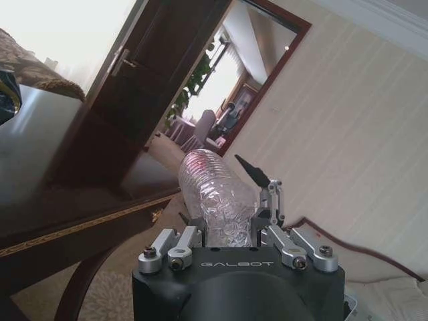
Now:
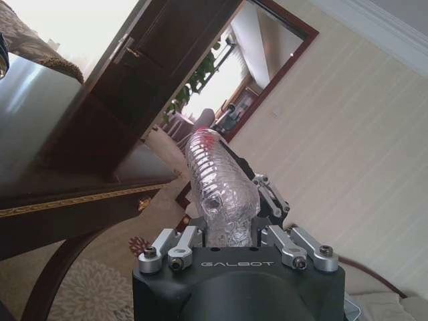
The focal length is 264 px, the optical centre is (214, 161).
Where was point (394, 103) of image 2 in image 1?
[393, 88]
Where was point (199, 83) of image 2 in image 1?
[197, 86]
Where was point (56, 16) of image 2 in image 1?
[51, 34]
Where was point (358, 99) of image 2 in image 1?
[357, 87]
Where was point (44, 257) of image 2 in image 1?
[65, 274]
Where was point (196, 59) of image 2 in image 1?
[191, 63]
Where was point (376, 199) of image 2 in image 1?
[384, 185]
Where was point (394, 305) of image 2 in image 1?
[412, 289]
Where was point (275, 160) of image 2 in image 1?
[280, 156]
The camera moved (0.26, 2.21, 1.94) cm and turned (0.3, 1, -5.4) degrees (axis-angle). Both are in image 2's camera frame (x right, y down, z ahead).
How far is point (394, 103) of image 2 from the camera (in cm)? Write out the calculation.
In image 1: (393, 88)
Lens distortion: small
Without the rotation = (393, 88) rotated by (-0.3, -1, 5.4) degrees = (392, 107)
Disparity in y = 107 − 103 = 4 px, too small to triangulate
Estimated depth ≈ 212.2 cm
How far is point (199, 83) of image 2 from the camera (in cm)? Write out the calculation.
In image 1: (197, 86)
Lens distortion: small
Without the rotation = (197, 86) rotated by (-0.3, -1, 5.4) degrees = (199, 86)
Disparity in y = 86 − 83 = 3 px, too small to triangulate
Estimated depth ≈ 353.3 cm
